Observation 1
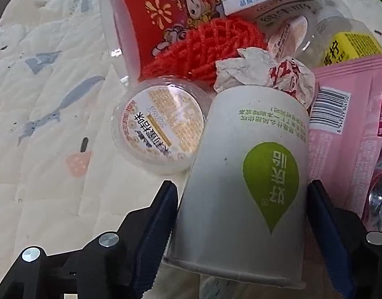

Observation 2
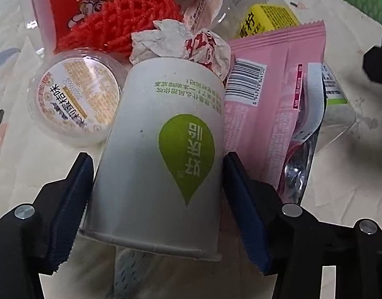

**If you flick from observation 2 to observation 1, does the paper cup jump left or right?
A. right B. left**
A.

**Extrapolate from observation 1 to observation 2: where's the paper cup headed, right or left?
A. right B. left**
B.

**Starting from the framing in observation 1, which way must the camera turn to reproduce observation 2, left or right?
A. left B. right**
B.

